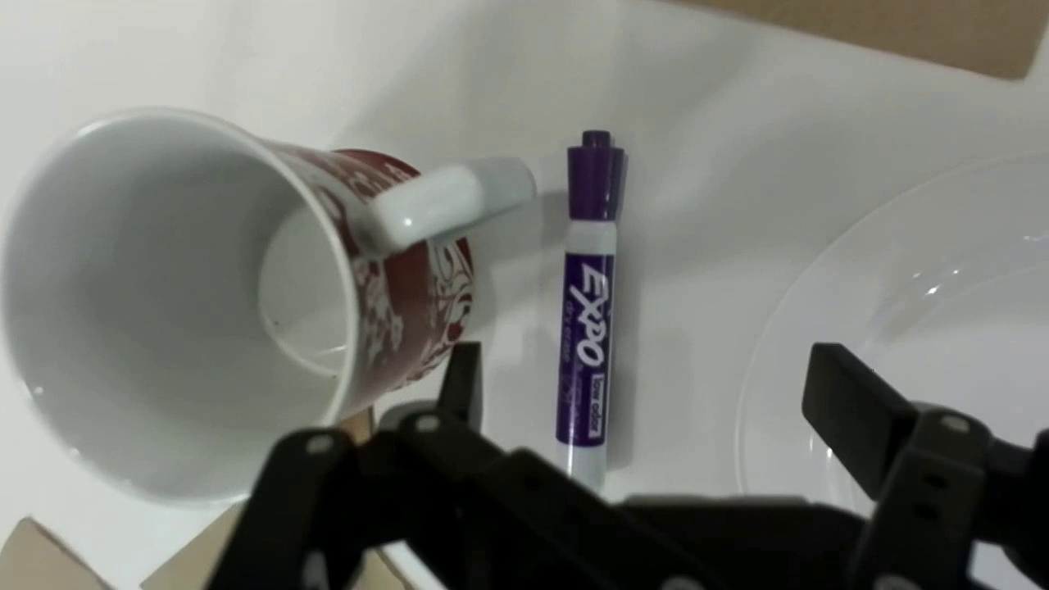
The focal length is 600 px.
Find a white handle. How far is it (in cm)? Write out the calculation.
Position in the image: (428, 210)
Edges: (371, 224), (533, 178)
Apparent span = sqrt((533 - 371)^2 + (224 - 178)^2) = 168 px
Physical span ≈ 3.9 cm
Distance from the camera = focal length * physical span / apparent span = 600 * 3.9 / 168 = 13.9 cm
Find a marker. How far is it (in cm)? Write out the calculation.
Position in the image: (595, 158)
Edges: (562, 309), (611, 311)
Apparent span = sqrt((611 - 562)^2 + (311 - 309)^2) = 49 px
Physical span ≈ 1.6 cm
Distance from the camera = focal length * physical span / apparent span = 600 * 1.6 / 49 = 19.6 cm
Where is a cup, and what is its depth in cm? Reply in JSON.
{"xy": [238, 275], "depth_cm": 21.1}
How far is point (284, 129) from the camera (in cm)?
22.5
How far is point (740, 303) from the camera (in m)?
0.204
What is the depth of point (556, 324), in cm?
21.6
